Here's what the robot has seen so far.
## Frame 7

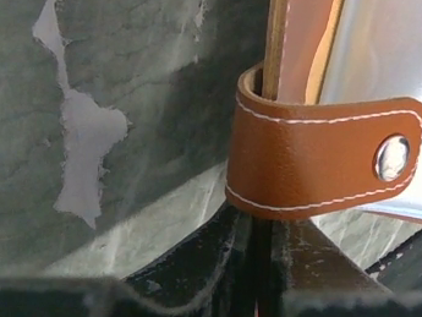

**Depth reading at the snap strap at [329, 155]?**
4.0 inches.

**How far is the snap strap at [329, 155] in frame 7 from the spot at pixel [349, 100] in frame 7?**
1.9 inches.

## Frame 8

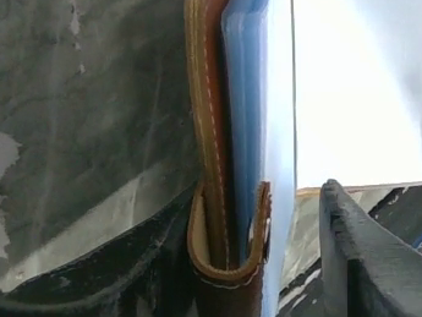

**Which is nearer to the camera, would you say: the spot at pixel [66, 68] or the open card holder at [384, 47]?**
The spot at pixel [66, 68].

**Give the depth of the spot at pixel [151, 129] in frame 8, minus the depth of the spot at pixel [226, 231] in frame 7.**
2.1 inches.

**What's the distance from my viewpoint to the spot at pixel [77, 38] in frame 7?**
4.6 inches.

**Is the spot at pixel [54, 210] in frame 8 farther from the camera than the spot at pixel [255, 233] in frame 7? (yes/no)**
Yes.

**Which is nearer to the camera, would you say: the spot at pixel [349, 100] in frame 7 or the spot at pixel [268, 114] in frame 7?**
The spot at pixel [268, 114] in frame 7.

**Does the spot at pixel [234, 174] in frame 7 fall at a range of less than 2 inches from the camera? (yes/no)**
No.

